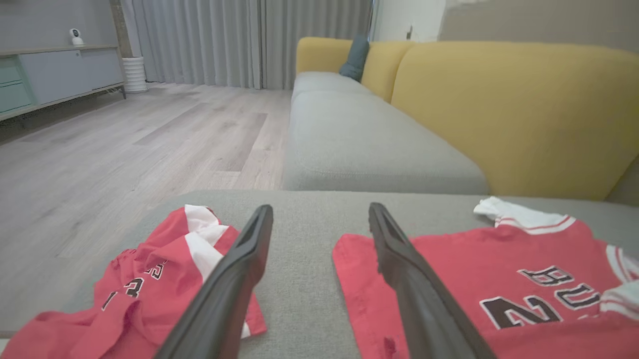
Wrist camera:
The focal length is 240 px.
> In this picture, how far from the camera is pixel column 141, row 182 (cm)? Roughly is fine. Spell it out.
one hundred thirteen centimetres
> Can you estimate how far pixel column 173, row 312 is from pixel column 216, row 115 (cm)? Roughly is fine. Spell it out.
two hundred twenty-five centimetres
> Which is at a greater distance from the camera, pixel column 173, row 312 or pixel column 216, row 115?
pixel column 216, row 115
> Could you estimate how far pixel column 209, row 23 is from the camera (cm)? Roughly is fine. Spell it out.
three hundred nine centimetres
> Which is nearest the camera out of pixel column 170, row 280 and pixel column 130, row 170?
pixel column 170, row 280
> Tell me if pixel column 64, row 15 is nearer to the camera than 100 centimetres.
no
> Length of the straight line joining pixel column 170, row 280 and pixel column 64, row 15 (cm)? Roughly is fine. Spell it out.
three hundred twenty-three centimetres
